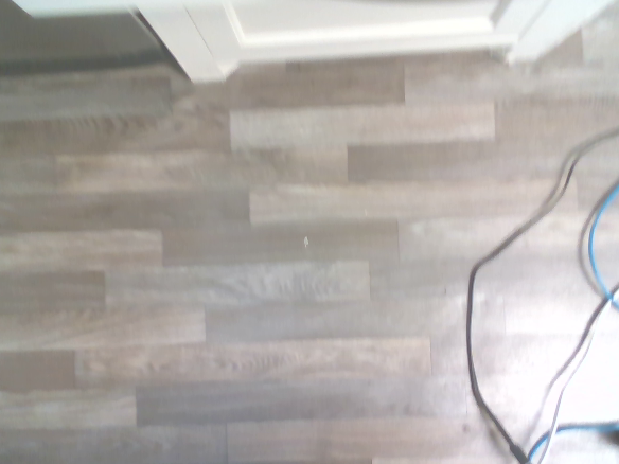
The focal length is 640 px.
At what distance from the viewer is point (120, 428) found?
3.497 ft

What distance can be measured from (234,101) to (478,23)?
0.405 m

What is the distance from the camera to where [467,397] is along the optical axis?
1046 millimetres

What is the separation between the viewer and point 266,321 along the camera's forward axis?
106.0 cm

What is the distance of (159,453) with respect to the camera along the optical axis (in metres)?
1.063

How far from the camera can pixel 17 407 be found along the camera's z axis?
107.4 cm

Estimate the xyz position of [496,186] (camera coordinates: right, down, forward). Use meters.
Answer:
(0.306, -0.074, 1.056)

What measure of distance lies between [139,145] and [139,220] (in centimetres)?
12.6

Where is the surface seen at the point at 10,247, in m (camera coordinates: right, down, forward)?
(-0.500, 0.026, 1.083)

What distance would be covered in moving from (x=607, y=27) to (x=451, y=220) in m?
0.406

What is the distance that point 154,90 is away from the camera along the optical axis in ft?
3.550

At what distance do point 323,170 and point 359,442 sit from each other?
450mm

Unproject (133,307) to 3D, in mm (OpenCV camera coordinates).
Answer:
(-292, 126, 1069)

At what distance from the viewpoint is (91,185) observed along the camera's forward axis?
1081mm

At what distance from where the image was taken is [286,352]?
41.59 inches

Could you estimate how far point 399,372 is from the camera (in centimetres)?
104.9

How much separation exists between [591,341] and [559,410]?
123 mm

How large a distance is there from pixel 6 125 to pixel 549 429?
3.358ft
